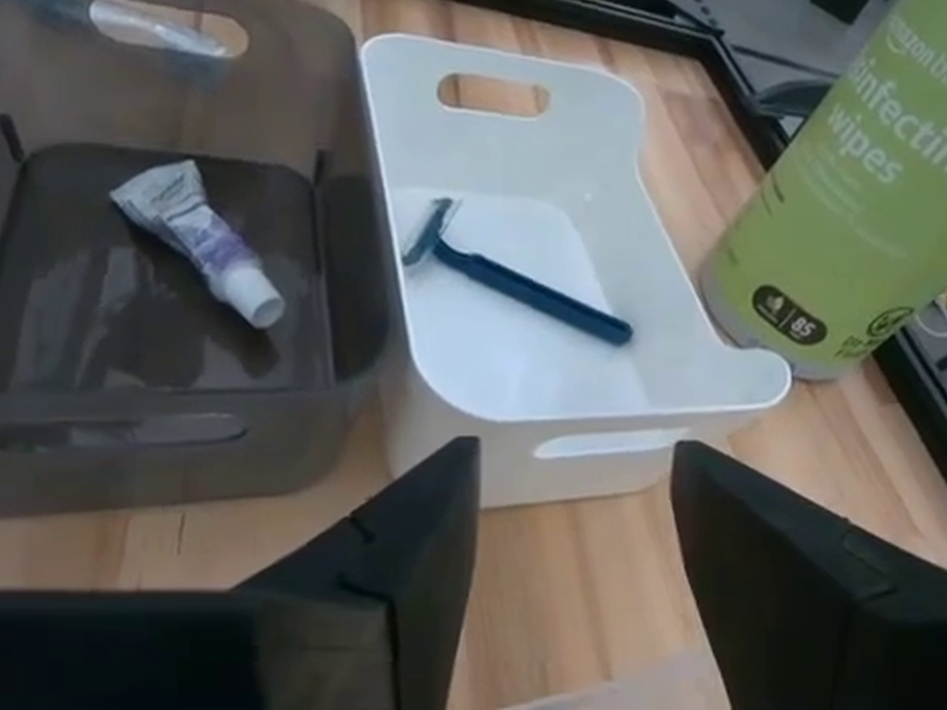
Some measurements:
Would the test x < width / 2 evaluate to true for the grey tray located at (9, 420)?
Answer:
Yes.
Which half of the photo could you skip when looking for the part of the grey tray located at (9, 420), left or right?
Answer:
Right.
